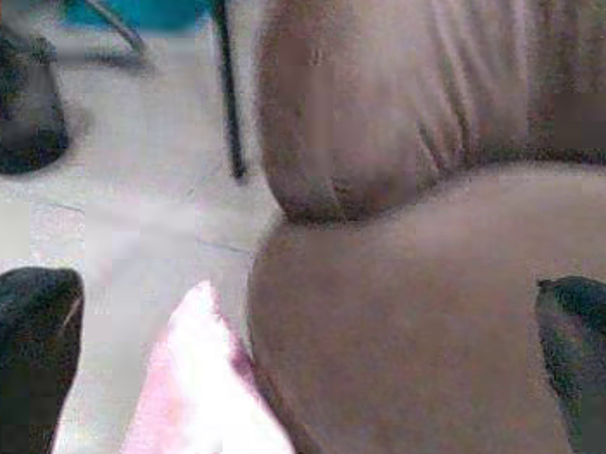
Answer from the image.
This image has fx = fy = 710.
Q1. How far away does the surface at (461, 271) sit from the point where this was shot? (Unit: centimetres)
A1. 68.3 cm.

Q2. How far away does the surface at (328, 432) sit from the point where this was shot? (Unit: centimetres)
A2. 60.0 cm.

Q3. How far away does the surface at (439, 95) sit from the point where this was shot? (Unit: centimetres)
A3. 77.0 cm.

Q4. How far away does the surface at (311, 404) sit from the point where this was shot? (Unit: centimetres)
A4. 62.0 cm.

